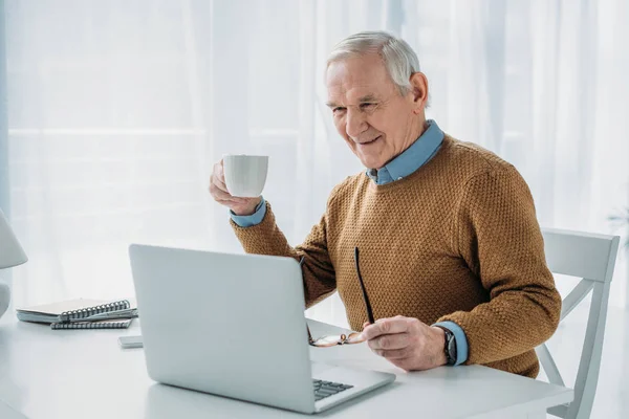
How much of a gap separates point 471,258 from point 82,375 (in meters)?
0.69

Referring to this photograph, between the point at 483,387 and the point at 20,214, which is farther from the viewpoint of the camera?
the point at 20,214

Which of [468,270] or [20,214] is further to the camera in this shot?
[20,214]

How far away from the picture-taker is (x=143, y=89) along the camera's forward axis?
9.10 feet

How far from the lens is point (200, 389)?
1130 millimetres

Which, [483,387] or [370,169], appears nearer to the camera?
[483,387]

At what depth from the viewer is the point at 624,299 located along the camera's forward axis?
13.7 feet

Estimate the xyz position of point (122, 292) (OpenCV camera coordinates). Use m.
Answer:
(-0.65, 0.28, 2.80)

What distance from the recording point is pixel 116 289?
2.80 metres

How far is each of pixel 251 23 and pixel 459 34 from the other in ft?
3.34

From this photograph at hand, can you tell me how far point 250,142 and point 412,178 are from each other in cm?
148

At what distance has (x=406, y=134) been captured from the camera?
1.62 metres

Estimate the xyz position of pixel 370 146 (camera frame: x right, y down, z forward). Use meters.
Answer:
(0.11, -0.12, 1.62)

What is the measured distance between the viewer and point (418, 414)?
103cm

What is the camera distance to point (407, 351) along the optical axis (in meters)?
1.19

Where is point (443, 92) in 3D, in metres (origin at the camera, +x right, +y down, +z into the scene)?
(0.56, -0.50, 3.55)

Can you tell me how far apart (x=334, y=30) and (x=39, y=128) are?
3.92 feet

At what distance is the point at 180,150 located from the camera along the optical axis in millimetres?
2879

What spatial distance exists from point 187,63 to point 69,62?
0.41 meters

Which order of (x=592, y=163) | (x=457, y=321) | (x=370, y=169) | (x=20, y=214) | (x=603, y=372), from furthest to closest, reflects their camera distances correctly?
(x=592, y=163), (x=603, y=372), (x=20, y=214), (x=370, y=169), (x=457, y=321)

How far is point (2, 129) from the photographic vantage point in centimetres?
249

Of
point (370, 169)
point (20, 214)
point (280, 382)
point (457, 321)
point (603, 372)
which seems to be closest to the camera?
point (280, 382)

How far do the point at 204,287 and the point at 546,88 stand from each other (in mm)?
3045
